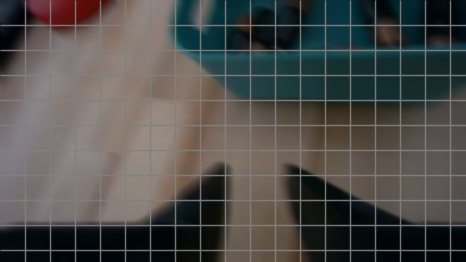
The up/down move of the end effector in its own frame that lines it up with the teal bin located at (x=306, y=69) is 5 centimetres up.
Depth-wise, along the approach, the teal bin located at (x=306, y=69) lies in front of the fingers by 1 centimetre.
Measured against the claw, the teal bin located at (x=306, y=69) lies right.
